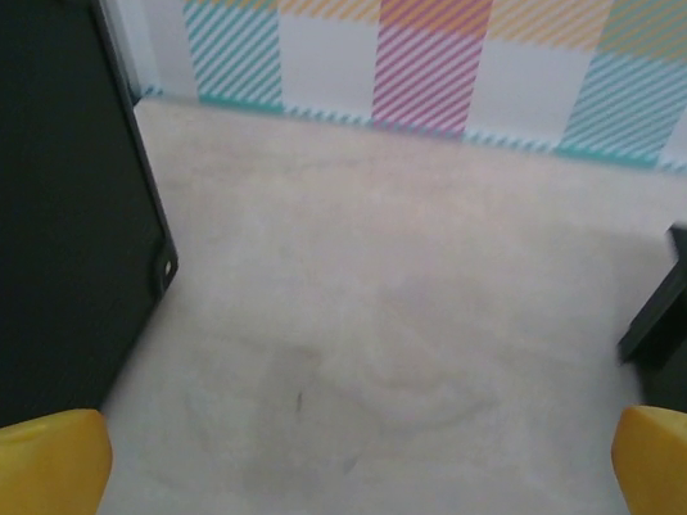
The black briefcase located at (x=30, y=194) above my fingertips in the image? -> yes
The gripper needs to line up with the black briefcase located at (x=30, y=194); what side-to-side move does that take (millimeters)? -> left 116 millimeters
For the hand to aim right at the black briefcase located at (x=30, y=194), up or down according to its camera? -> up
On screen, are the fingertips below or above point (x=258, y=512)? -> above
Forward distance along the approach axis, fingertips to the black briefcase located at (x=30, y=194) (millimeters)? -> 99 millimeters
